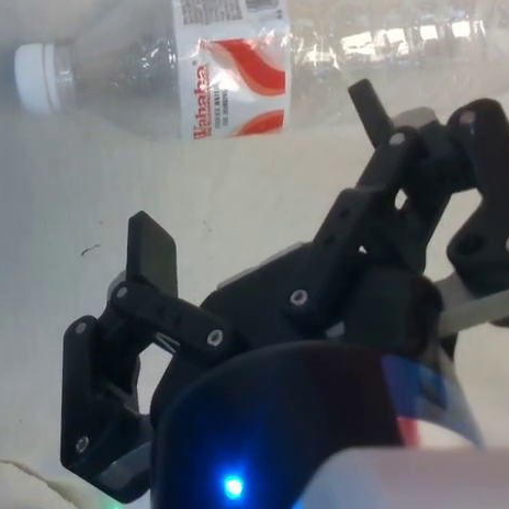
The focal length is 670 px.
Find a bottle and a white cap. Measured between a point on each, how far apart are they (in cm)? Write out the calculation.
Bottle: pixel (194, 59), depth ≈ 28.3 cm
White cap: pixel (35, 76), depth ≈ 30.0 cm
Difference across the image ≈ 7.1 cm
Depth difference = 30.0 - 28.3 = 1.7 cm
Total distance = √(difference across the image² + depth difference²) = √(7.1² + 1.7²) = 7.3 cm
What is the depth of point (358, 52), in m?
0.342
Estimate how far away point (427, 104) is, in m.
0.375
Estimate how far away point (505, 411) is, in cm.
61.1
